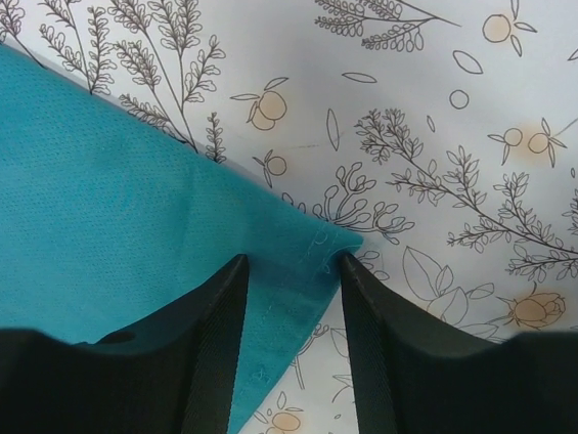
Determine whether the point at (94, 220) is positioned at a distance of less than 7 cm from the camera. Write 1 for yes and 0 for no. 0
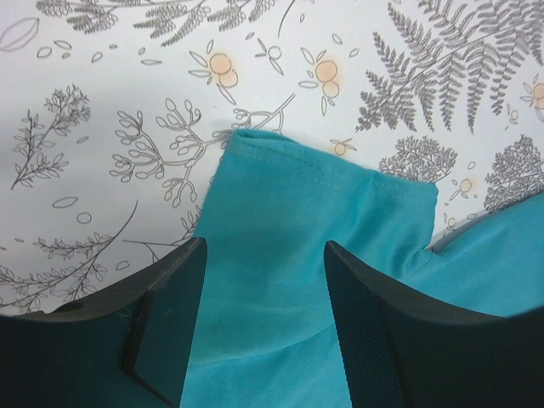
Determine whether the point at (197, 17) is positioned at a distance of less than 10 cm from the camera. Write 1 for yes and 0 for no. 0
